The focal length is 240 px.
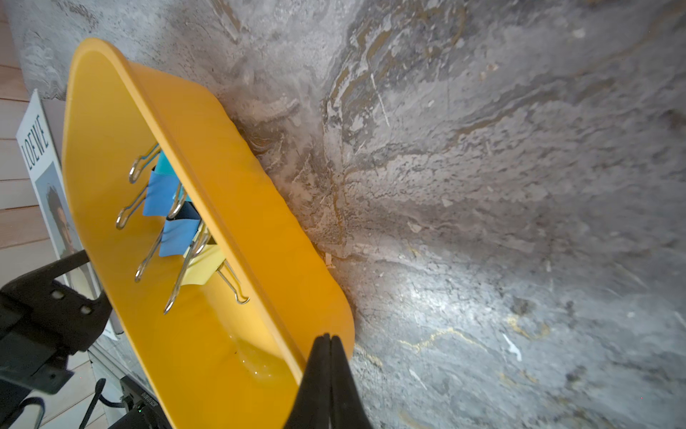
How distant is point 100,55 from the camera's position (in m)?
0.126

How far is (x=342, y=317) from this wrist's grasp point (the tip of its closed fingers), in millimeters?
43

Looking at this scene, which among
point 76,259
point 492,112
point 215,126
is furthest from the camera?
point 76,259

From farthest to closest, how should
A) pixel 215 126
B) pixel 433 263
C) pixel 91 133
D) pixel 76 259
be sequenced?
pixel 76 259
pixel 91 133
pixel 215 126
pixel 433 263

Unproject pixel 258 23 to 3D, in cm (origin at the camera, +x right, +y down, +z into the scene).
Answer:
(-4.4, -10.9, 14.9)

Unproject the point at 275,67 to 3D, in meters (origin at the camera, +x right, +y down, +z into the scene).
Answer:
(-0.033, -0.084, 0.149)

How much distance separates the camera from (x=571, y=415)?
0.108m

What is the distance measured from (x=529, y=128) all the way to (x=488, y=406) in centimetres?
12.9

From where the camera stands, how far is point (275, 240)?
5.05 inches

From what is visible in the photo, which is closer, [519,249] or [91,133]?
[519,249]

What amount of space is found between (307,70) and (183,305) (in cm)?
20.3

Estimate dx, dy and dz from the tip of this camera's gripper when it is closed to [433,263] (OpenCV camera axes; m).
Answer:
(0.054, -0.025, 0.030)

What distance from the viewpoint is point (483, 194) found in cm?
10.8

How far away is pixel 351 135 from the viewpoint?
0.438 ft

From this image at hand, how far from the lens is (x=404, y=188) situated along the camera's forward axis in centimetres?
12.5

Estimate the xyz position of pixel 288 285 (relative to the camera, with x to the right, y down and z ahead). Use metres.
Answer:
(-0.020, 0.033, 0.116)

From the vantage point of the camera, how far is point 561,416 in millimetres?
110

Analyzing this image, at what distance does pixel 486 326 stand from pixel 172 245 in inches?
8.86

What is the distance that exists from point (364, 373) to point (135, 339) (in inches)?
6.71

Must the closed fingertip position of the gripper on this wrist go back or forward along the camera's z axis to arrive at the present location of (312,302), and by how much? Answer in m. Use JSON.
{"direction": "forward", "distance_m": 0.028}

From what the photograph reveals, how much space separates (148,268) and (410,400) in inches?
8.76

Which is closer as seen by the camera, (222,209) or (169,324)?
(222,209)

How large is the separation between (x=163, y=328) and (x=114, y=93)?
16.6 centimetres

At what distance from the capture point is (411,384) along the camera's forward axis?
0.145 m

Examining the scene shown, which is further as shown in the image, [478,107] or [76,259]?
[76,259]

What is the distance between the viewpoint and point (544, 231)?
0.100m

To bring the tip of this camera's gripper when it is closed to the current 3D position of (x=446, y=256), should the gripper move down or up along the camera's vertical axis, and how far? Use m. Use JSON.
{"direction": "up", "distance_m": 0.029}
